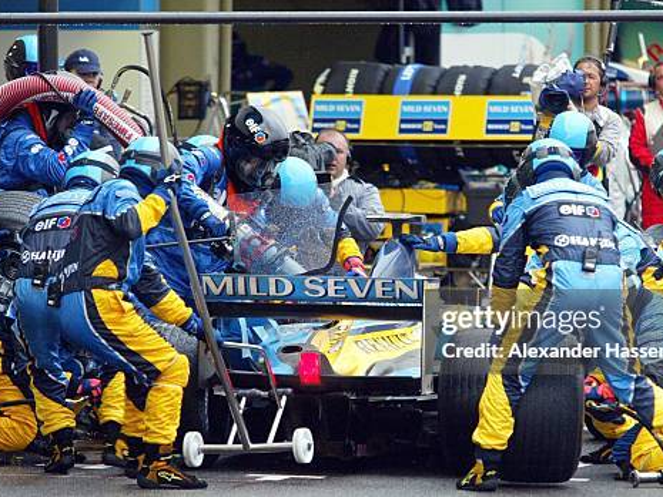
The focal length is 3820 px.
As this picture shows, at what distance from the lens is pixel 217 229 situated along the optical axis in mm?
19362

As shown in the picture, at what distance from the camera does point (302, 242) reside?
19.9 meters

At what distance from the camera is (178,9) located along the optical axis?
4160cm

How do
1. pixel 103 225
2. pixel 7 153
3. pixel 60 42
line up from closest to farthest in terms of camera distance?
pixel 103 225 → pixel 7 153 → pixel 60 42

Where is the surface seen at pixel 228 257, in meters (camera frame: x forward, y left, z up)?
(19.72, 0.53, -0.04)

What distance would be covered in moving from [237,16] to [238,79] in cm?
3343

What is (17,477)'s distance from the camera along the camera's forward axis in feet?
60.4

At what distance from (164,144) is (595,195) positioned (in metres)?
2.27

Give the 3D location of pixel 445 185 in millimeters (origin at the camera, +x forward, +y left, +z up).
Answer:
(32809, -981, 540)

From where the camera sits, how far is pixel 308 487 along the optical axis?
17922 millimetres

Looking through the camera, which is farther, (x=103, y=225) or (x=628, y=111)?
(x=628, y=111)

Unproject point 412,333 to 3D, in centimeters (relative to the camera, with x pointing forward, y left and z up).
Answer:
(1937, -41, -43)

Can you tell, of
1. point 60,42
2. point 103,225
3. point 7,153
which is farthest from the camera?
point 60,42

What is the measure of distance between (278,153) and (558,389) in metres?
3.63

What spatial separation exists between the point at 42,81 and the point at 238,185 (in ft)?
5.12

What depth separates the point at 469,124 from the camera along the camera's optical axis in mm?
31793

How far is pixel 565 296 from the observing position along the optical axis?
17.2 m

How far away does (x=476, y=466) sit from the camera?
1762 cm

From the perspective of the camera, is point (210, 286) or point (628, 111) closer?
point (210, 286)

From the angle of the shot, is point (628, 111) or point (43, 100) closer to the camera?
point (43, 100)

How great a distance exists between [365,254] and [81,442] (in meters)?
2.24

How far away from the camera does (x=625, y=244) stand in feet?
60.1

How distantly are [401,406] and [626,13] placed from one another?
422cm
